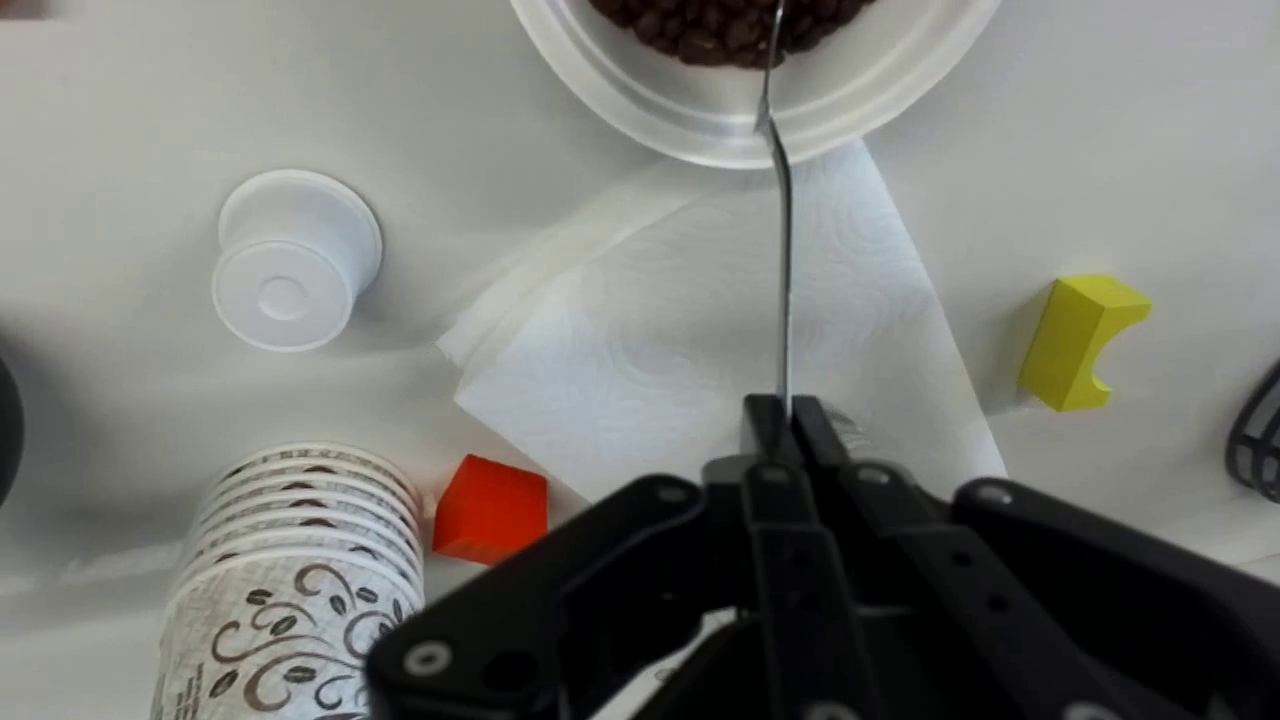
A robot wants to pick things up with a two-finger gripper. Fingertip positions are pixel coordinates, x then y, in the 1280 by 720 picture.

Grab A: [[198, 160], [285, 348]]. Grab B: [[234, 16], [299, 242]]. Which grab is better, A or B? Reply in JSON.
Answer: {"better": "A", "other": "finger_hits_object"}

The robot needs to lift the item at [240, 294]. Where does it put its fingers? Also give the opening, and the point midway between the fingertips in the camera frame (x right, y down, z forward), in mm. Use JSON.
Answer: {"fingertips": [[155, 189], [422, 304]], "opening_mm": 83, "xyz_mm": [-111, -36, 237]}

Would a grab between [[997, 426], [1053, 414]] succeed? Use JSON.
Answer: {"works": false, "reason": "misses"}

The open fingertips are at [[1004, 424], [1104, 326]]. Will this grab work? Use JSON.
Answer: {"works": true}

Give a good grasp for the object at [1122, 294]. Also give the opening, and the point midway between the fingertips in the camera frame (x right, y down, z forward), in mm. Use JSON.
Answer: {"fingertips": [[1051, 284], [1132, 281]], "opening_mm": 48, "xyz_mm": [213, -38, 350]}

